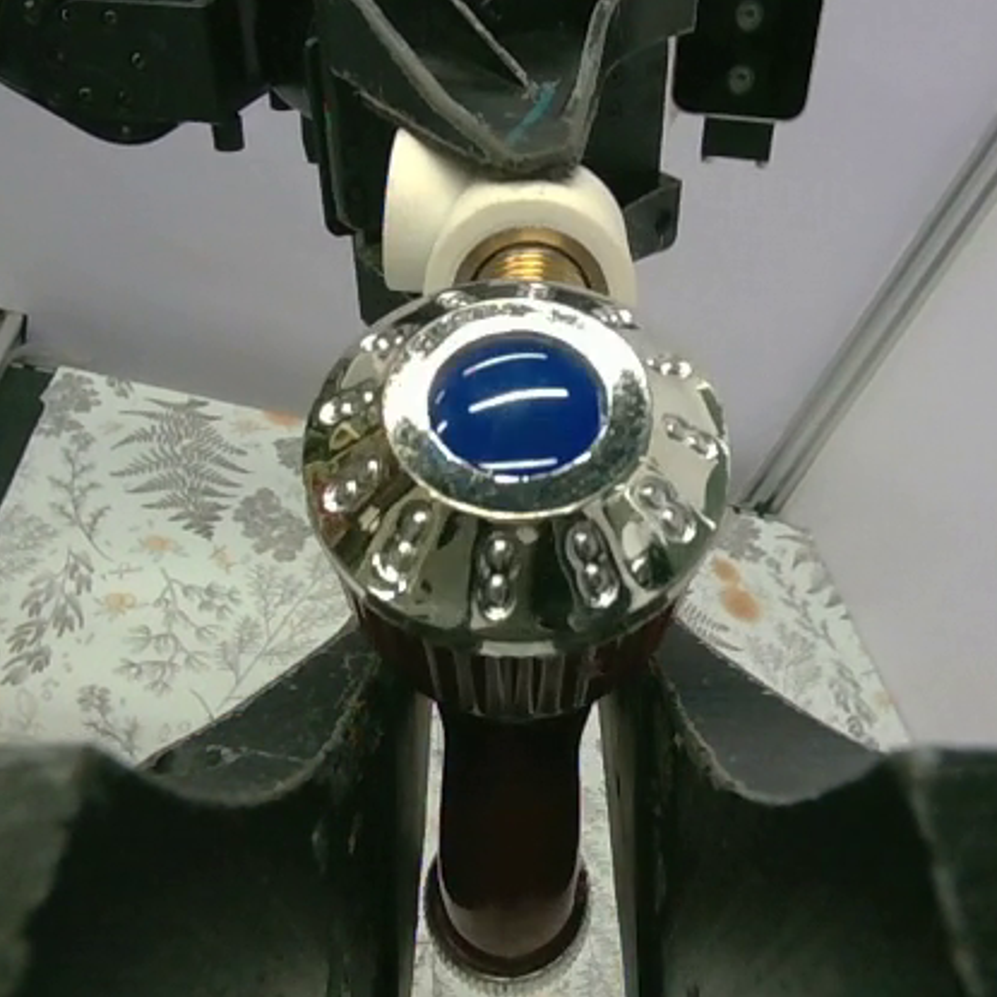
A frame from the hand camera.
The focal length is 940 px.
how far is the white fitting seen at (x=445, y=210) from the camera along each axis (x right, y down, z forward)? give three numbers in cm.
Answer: (-1.6, -4.8, 17.5)
